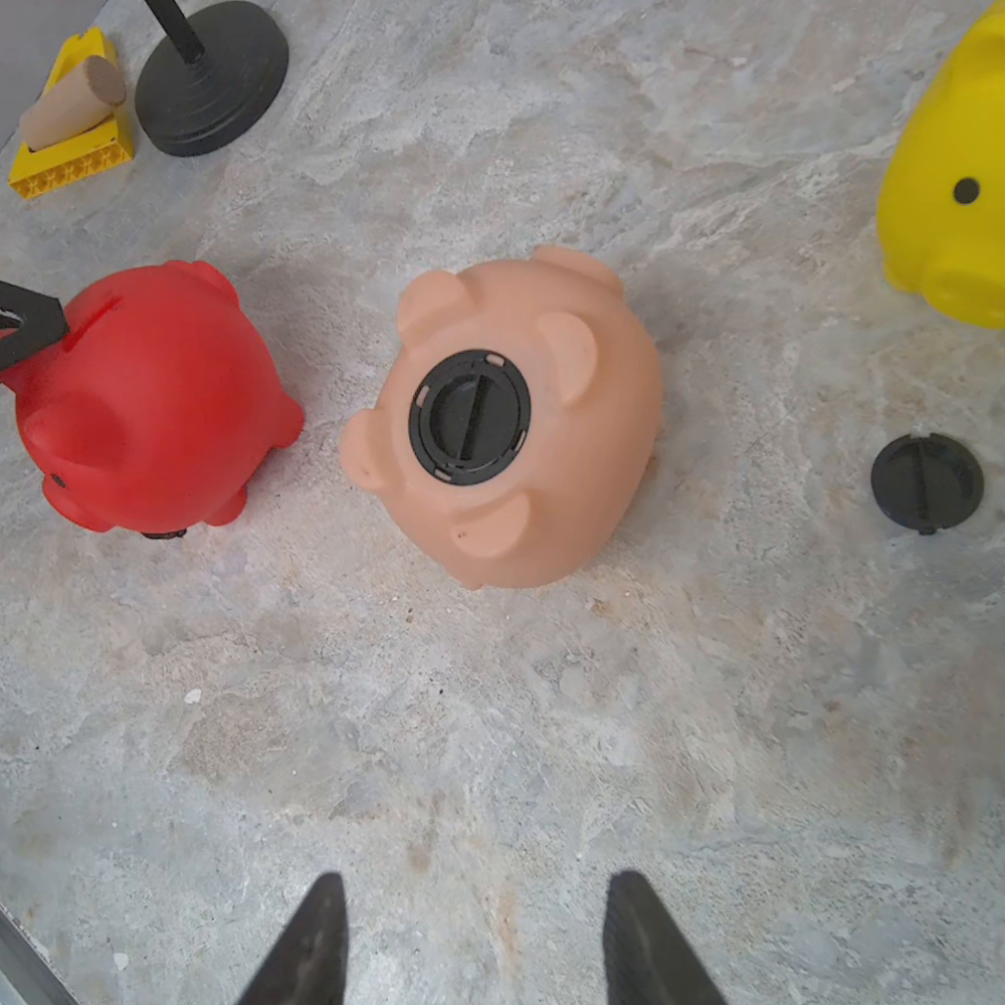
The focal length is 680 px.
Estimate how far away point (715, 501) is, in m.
0.291
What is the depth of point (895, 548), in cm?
26.5
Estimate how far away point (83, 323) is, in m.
0.298
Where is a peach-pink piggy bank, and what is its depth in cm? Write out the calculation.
Pixel: (501, 444)
Edge pixels: (394, 363), (643, 471)
Span in pixels = √((643 - 394)² + (471 - 363)²) = 271 px
Real span ≈ 9.6 cm
Depth = focal length · real span / span in pixels = 680 · 9.6 / 271 = 24.1 cm
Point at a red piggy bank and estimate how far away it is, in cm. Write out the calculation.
Pixel: (154, 407)
Edge pixels: (42, 469), (265, 345)
Span in pixels = √((265 - 42)² + (469 - 345)²) = 255 px
Real span ≈ 10.8 cm
Depth = focal length · real span / span in pixels = 680 · 10.8 / 255 = 28.8 cm
